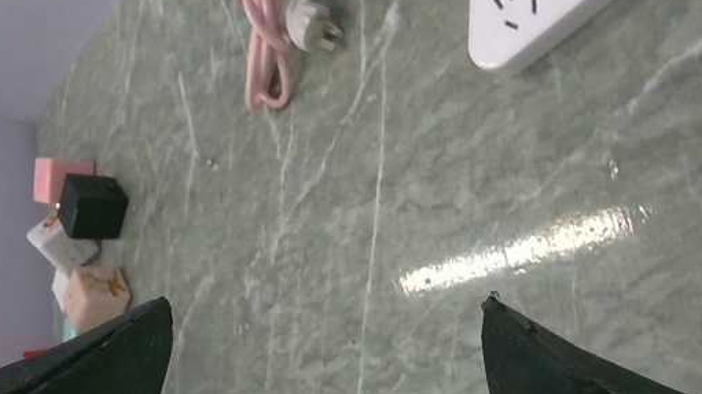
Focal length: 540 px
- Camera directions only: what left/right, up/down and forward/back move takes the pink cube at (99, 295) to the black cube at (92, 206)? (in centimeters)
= left 1.4; up 10.4; forward 1.2
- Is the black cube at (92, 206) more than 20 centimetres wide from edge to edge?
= no
